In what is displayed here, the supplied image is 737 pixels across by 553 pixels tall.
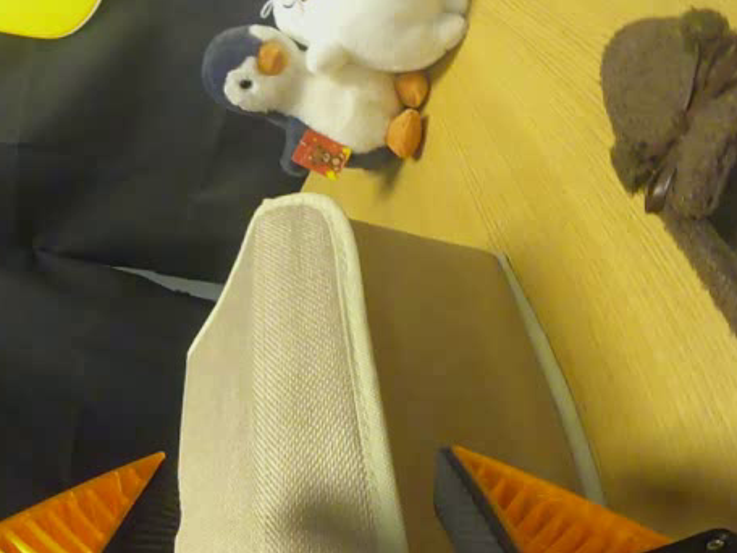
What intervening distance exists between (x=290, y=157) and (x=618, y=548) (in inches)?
19.00

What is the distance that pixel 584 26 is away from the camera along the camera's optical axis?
0.312m

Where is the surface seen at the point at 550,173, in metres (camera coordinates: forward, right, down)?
(0.341, 0.125, -0.078)

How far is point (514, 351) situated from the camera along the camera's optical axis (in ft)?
0.954

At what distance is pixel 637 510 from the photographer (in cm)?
22.2

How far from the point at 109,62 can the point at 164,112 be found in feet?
0.460

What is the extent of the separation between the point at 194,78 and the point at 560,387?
0.760 metres

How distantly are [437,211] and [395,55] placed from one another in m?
0.174

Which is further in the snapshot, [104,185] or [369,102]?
[104,185]

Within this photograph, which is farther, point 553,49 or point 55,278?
point 55,278

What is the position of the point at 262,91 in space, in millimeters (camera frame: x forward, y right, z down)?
(468, -98, -202)

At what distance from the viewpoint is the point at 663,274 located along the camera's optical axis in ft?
0.812

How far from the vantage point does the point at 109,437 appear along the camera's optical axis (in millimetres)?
784

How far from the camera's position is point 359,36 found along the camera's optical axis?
17.48 inches

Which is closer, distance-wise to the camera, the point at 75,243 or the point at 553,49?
the point at 553,49

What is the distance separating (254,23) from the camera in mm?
716

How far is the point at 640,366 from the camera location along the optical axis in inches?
9.79

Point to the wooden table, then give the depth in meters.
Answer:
(550, 135), 0.343 meters
